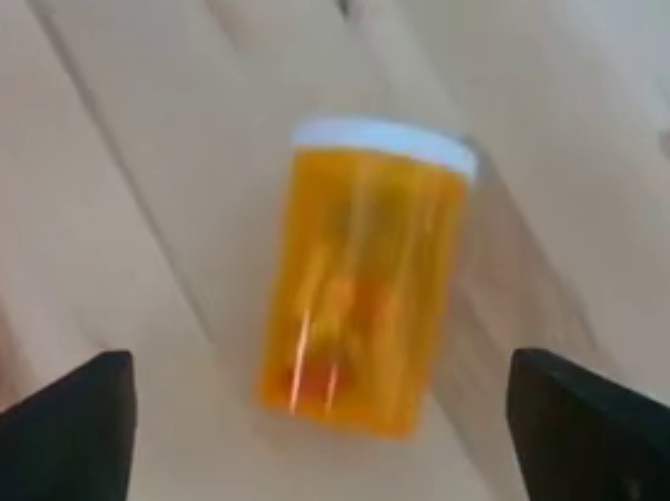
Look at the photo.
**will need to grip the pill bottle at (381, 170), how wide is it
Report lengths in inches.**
It's about 1.6 in across.

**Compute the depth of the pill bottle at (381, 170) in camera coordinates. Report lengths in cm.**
17.7 cm.

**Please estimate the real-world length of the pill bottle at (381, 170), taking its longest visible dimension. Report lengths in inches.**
Roughly 2.8 in at its longest.

